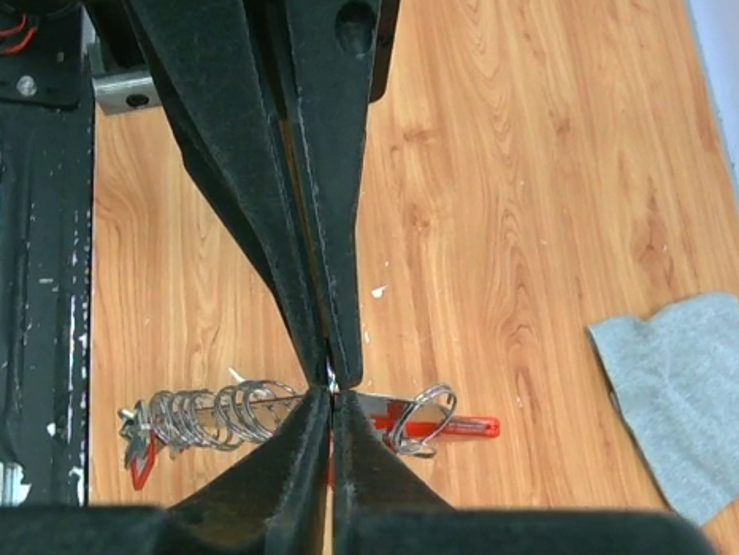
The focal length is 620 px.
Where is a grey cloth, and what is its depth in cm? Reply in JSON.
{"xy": [682, 368], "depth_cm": 59.7}
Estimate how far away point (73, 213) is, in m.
0.454
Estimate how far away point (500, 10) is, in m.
0.674
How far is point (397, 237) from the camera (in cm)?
54.9
